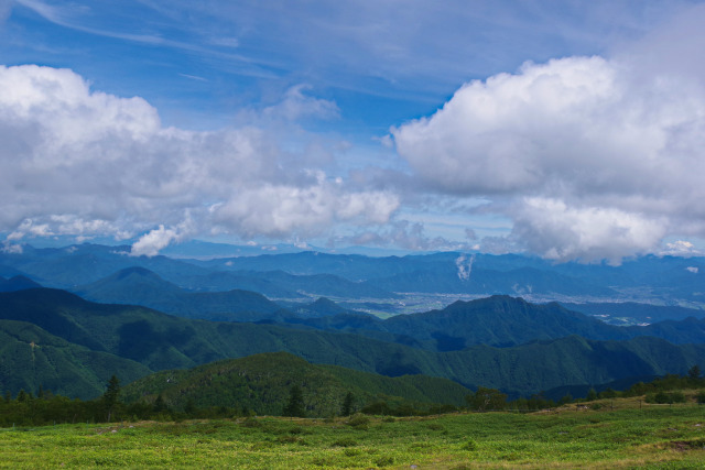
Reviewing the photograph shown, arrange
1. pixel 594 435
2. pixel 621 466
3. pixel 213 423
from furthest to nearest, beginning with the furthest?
1. pixel 213 423
2. pixel 594 435
3. pixel 621 466

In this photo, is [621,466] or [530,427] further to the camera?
[530,427]

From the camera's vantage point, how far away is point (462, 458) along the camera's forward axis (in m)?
33.3

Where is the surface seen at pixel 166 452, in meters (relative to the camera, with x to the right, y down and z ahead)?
(-17.38, 20.42, 37.91)

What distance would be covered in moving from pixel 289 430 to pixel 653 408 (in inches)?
2258

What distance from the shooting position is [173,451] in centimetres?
3875

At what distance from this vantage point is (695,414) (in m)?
53.8

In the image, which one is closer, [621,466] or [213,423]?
[621,466]

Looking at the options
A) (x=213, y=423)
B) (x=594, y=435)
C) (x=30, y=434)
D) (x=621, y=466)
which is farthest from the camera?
(x=213, y=423)

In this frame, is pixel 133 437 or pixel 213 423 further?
pixel 213 423

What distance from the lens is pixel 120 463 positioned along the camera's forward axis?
33.2 m

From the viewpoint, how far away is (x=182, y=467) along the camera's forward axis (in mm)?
31391

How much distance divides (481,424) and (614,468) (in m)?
38.3

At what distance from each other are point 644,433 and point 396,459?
27.1 meters

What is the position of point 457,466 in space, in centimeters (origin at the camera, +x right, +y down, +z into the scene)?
(746, 1641, 2872)

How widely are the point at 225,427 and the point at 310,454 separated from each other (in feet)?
96.0

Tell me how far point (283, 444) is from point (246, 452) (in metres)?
8.81

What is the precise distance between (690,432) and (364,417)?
1840 inches

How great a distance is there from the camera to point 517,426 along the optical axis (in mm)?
57531

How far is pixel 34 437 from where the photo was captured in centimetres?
4706

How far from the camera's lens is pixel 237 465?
32.8 meters

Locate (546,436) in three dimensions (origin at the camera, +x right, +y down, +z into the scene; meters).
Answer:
(22.05, 22.86, 45.91)

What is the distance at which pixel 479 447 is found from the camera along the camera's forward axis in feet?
127
